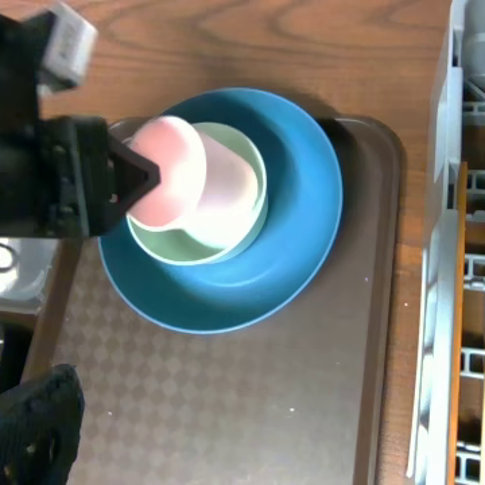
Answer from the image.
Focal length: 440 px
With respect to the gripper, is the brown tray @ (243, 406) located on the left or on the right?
Easy: left.
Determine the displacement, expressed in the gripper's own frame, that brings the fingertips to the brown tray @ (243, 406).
Move the gripper 3.6cm to the left, 18.6cm down and 18.2cm forward.
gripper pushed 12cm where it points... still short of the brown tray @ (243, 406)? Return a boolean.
True
